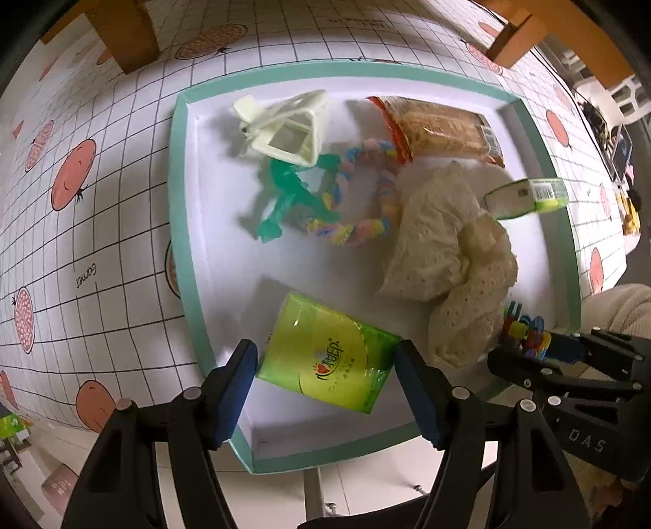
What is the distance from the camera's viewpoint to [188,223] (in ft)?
0.414

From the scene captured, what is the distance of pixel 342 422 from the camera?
0.462 ft

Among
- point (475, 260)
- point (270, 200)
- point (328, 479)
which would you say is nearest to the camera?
point (475, 260)

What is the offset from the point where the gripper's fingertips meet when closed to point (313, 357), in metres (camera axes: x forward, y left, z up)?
(-0.020, 0.004, -0.001)

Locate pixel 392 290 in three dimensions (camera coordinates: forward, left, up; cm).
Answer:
(12.3, -3.4, -0.6)

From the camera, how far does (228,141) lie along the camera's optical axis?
138 mm

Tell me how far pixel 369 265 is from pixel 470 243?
0.062m

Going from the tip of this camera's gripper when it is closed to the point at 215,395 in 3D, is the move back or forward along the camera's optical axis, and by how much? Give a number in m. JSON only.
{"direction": "back", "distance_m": 0.058}

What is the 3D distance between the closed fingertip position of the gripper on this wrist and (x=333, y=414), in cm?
5.2

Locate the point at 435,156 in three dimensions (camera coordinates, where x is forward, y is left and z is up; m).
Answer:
(0.142, -0.075, 0.083)

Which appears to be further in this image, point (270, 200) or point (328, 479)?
point (328, 479)

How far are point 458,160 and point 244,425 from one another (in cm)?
23.6

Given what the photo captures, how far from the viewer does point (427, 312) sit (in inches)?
5.85

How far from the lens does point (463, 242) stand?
12.3 centimetres

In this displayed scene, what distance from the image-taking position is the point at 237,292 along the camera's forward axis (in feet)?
0.449

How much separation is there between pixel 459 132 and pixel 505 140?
0.329 feet

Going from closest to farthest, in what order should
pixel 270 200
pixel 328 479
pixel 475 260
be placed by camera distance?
pixel 475 260 → pixel 270 200 → pixel 328 479

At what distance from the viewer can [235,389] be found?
0.083 meters

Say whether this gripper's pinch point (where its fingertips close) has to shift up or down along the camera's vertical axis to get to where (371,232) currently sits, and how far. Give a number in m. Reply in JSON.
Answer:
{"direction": "up", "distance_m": 0.058}

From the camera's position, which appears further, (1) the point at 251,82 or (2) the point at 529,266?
(2) the point at 529,266

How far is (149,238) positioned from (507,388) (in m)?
0.261

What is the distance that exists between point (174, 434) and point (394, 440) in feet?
0.387

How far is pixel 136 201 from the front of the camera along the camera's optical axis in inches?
5.22

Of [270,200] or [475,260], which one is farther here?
[270,200]

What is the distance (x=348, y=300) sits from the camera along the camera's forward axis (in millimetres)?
143

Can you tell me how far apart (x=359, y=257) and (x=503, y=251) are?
0.088 meters

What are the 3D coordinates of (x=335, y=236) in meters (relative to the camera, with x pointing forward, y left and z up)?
(0.121, -0.005, 0.021)
